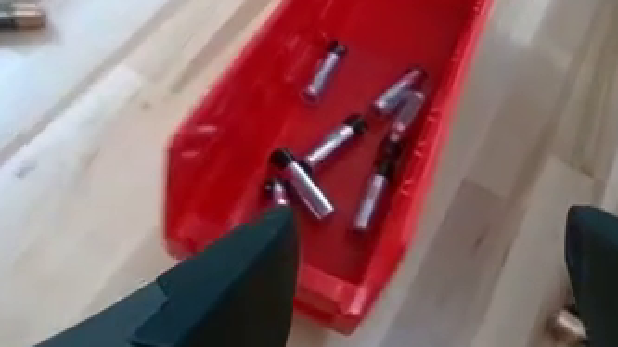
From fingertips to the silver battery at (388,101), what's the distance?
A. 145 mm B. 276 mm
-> B. 276 mm
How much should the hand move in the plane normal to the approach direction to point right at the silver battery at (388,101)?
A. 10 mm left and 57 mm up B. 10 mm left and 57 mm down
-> B. 10 mm left and 57 mm down
